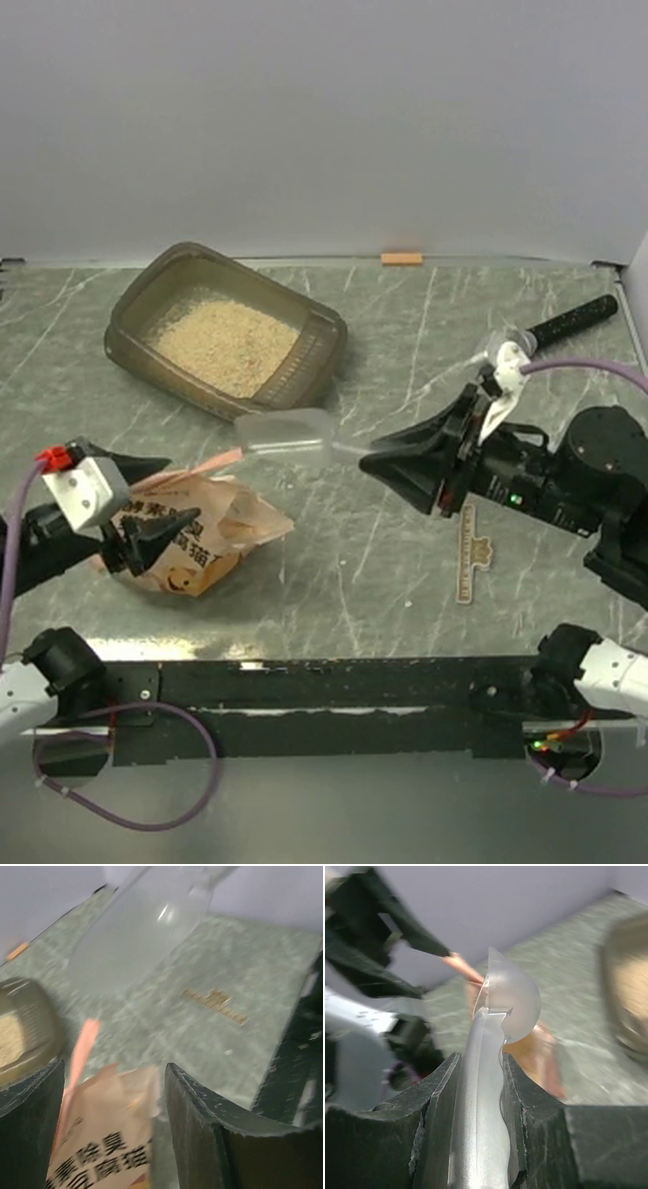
the orange-pink pouch at (105, 1143) approach-axis distance ahead of gripper (centimetres):
0.8
L/R of the orange-pink pouch at (105, 1143) w.r.t. gripper:
left
